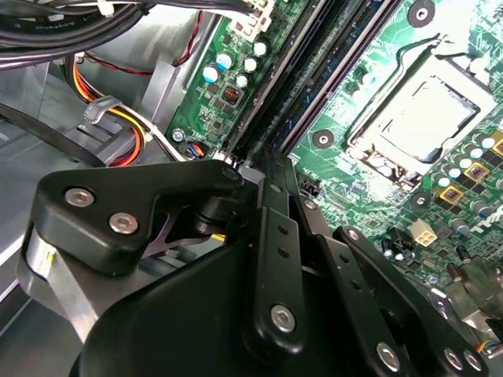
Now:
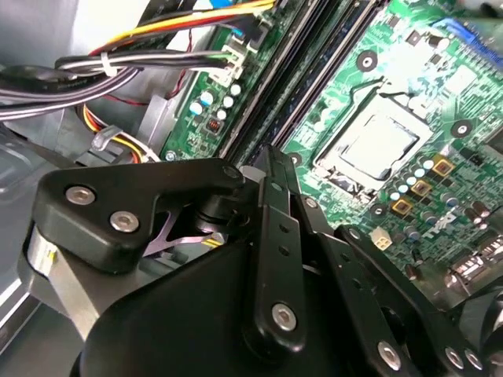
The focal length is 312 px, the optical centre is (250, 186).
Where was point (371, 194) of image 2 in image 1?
[414, 180]
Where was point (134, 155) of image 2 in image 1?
[136, 132]
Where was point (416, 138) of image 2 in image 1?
[476, 110]
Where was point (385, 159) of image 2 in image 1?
[435, 136]
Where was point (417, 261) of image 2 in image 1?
[464, 259]
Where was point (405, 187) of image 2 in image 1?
[457, 171]
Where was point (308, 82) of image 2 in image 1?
[349, 40]
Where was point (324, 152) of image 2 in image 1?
[361, 129]
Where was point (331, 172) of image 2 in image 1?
[368, 153]
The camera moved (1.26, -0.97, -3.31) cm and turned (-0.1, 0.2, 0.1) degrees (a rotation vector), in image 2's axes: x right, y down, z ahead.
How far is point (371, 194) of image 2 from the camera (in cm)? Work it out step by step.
In image 1: (414, 180)
Lens distortion: small
With the camera's turn undone = (414, 180) rotated by (0.1, -0.2, -0.1) degrees = (413, 179)
Parallax in x = 413 - 371 = 42 px
Pixels from centre = 413 - 250 = 163 px
Depth = (focal length × move right - pixels from centre × move ahead) / parallax = (312 × 1.26 - 163 × (-3.31)) / 42 = (393.12 - (-539.53)) / 42 = 932.65 / 42 = 22.2 cm
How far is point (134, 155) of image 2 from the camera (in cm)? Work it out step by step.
In image 1: (136, 132)
Lens distortion: small
With the camera's turn undone = (136, 132) rotated by (0.1, -0.2, -0.1) degrees = (135, 132)
Parallax in y = 132 - 155 = -23 px
Pixels from centre = 132 - 186 = -54 px
Depth = (focal length × move down - pixels from centre × move ahead) / parallax = (312 × (-0.97) - (-54) × (-3.31)) / (-23) = (-302.64 - 178.74) / (-23) = -481.38 / (-23) = 20.9 cm
